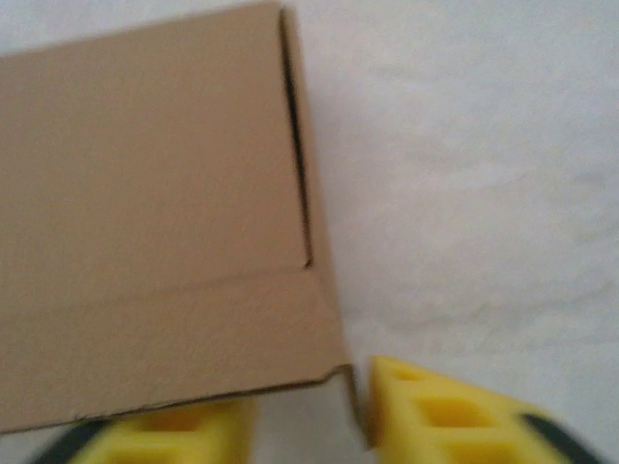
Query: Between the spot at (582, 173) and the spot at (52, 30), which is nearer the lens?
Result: The spot at (582, 173)
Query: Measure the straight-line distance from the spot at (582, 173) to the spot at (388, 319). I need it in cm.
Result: 11.7 cm
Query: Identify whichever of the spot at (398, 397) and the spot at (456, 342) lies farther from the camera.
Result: The spot at (456, 342)
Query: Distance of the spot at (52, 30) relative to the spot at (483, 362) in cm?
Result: 38.7 cm
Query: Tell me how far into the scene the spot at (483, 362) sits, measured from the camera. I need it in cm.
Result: 14.3 cm
